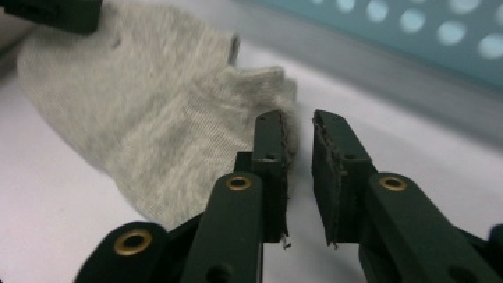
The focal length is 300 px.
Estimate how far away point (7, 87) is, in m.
0.178
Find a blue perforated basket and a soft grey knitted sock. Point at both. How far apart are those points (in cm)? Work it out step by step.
Blue perforated basket: at (464, 7), depth ≈ 10.3 cm
Soft grey knitted sock: at (137, 88), depth ≈ 14.5 cm
Difference in the image plane ≈ 13.3 cm
Depth difference = 14.5 - 10.3 = 4.2 cm
Total distance = √(difference in the image plane² + depth difference²) = √(13.3² + 4.2²) = 13.9 cm
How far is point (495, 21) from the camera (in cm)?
10.0
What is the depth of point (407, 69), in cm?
13.5
